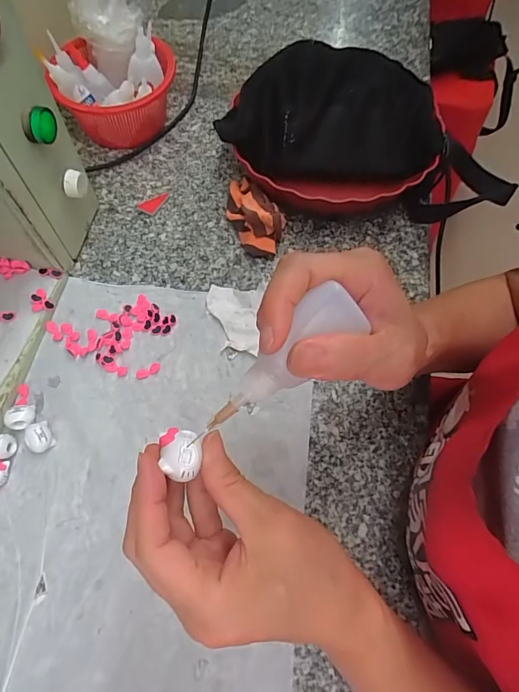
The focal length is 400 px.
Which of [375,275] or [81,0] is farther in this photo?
[81,0]

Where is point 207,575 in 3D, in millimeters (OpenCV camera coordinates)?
(-23, 97, 170)

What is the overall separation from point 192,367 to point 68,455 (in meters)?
0.139

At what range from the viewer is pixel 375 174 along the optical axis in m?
0.484

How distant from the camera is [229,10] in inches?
25.56

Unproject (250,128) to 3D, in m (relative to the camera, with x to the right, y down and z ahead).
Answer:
(-0.012, -0.242, 0.453)

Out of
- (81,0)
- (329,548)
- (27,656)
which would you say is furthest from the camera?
(81,0)

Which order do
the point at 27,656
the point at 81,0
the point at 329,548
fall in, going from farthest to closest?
the point at 81,0
the point at 27,656
the point at 329,548

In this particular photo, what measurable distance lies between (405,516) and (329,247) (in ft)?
0.944

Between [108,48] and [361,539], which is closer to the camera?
[361,539]

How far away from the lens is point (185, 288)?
0.439m

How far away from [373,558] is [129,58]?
59.8 cm

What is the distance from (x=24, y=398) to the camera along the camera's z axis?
377 millimetres

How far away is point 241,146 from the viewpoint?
1.500 ft

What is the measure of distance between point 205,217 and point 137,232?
0.082 metres

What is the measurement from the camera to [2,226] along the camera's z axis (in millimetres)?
361

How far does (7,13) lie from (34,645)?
1515mm

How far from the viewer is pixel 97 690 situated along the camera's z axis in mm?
290

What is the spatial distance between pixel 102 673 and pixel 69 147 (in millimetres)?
453

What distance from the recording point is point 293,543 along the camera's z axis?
7.14 inches

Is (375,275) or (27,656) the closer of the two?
(375,275)

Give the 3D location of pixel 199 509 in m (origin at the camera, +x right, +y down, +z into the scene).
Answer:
(-0.032, 0.086, 0.210)

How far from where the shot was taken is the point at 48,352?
398 mm
